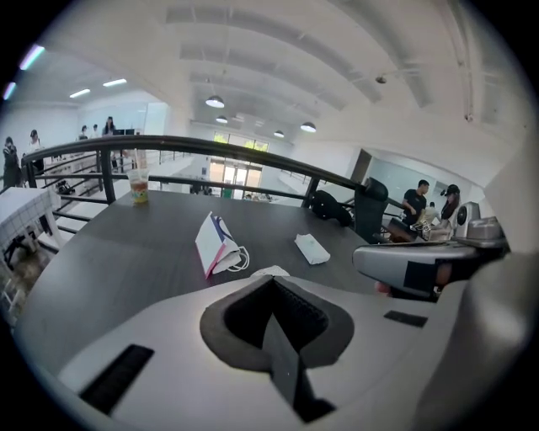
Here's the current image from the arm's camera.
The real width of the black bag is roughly 12 cm.
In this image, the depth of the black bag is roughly 65 cm.
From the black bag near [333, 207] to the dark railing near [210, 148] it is 71 cm.
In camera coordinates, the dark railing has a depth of 57 cm.
